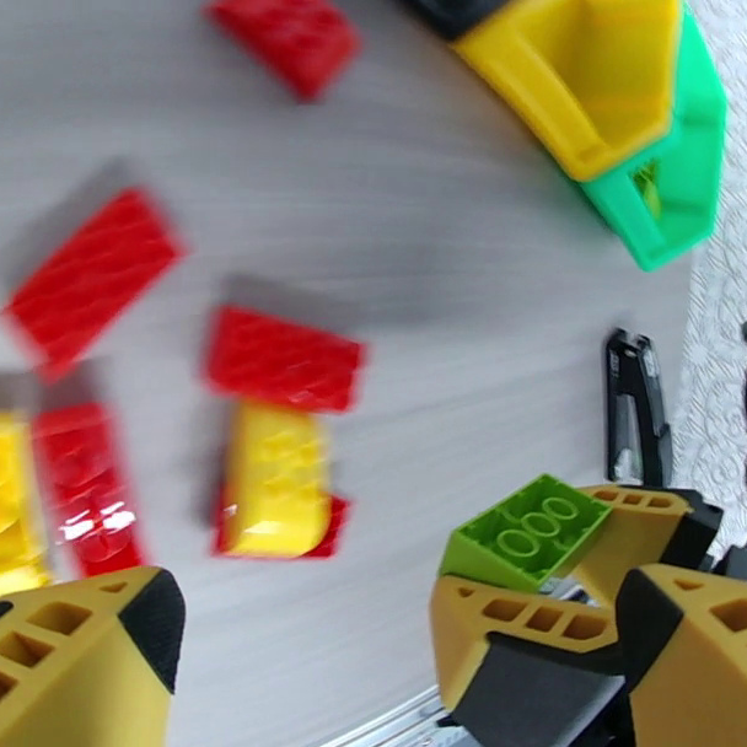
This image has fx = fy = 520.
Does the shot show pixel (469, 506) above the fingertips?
Yes.
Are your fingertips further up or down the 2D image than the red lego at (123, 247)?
Down.
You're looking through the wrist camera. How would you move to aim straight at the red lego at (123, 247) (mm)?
Left by 85 mm, then up by 50 mm.
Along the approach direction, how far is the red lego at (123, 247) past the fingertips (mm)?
89 mm.
